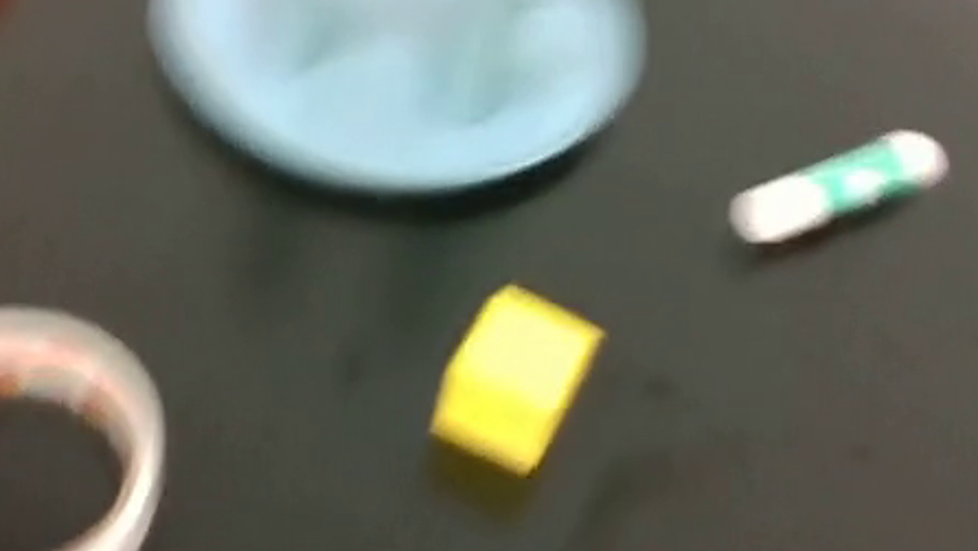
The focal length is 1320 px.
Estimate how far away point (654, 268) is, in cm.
43.9
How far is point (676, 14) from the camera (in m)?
0.512
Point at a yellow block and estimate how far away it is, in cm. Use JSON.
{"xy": [514, 378], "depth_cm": 36.9}
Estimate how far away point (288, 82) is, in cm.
45.5
